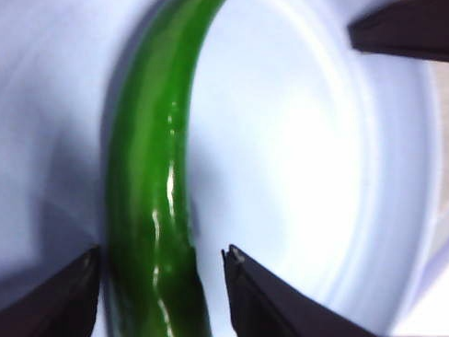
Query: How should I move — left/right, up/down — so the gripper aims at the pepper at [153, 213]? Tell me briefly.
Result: Just 0.003 m to the left and 0.019 m up.
